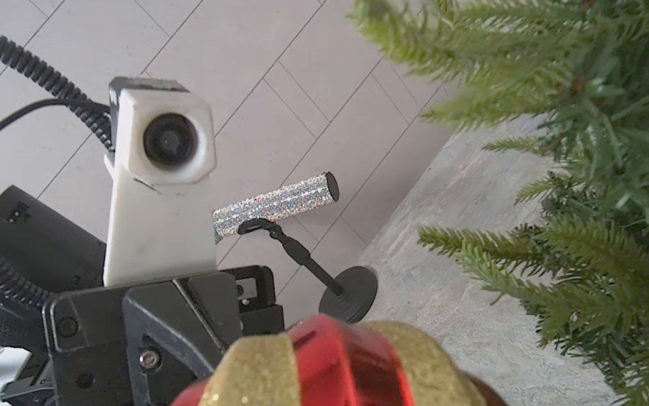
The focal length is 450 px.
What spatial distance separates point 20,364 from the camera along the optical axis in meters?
0.309

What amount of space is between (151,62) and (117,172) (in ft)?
1.852

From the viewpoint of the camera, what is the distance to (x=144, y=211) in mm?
205

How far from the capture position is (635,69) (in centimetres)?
15.9

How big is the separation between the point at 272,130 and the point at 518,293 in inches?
24.60

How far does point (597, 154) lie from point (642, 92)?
2.9 cm

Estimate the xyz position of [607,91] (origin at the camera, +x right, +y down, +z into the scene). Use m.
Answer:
(0.081, -0.029, 0.131)

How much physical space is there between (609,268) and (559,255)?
0.069 ft

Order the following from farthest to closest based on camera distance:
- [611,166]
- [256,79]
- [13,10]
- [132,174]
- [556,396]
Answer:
[256,79]
[13,10]
[556,396]
[132,174]
[611,166]

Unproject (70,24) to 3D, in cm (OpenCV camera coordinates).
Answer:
(-35.2, -22.6, 66.3)

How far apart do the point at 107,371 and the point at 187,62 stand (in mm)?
605

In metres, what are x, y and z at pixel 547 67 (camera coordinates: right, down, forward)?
(0.066, -0.037, 0.137)

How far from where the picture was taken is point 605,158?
5.90 inches

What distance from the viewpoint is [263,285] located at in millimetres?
243

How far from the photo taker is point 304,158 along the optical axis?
81.5cm

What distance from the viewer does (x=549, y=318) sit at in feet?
0.730

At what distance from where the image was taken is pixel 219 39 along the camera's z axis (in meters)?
0.737

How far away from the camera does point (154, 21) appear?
70.1 cm

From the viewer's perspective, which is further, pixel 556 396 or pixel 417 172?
pixel 417 172

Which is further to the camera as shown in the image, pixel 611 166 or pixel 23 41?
pixel 23 41

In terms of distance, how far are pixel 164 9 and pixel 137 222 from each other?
58.7 cm

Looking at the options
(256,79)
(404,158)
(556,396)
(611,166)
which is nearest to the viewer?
(611,166)

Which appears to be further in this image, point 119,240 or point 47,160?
point 47,160
